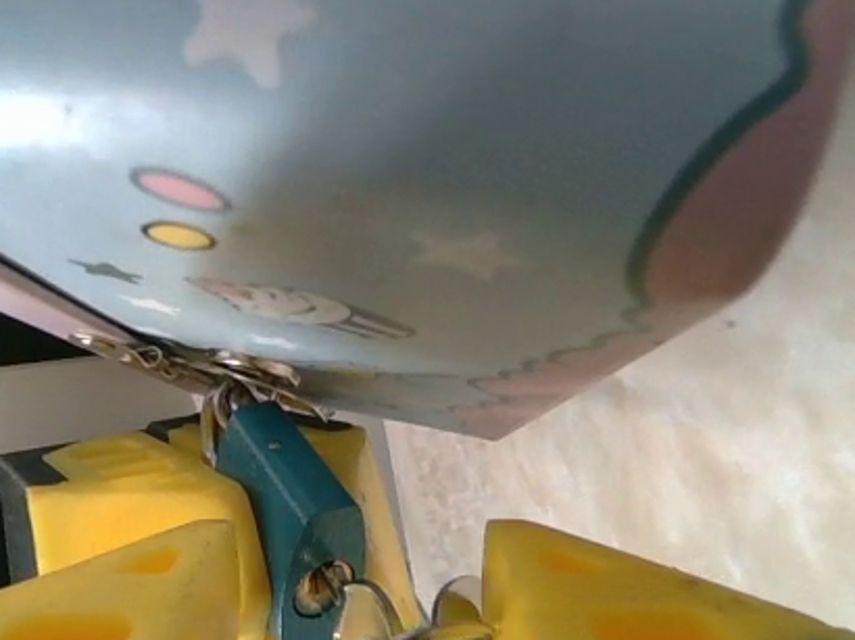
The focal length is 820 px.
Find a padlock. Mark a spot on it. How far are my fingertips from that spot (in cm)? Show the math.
Where the fingertips would meet: pixel (362, 560), depth ≈ 9.3 cm
Padlock: pixel (307, 518), depth ≈ 9.6 cm
Ahead = object depth - fingertip depth = 9.6 - 9.3 = 0.3 cm
Right of the fingertips ≈ -0.6 cm
Down from the fingertips ≈ -0.4 cm
Straight-line distance = sqrt(ahead^2 + right^2 + down^2) = sqrt(0.3^2 + (-0.6)^2 + (-0.4)^2) = 0.8 cm
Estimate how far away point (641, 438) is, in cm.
22.7
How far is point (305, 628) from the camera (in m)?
0.101
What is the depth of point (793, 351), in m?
0.157
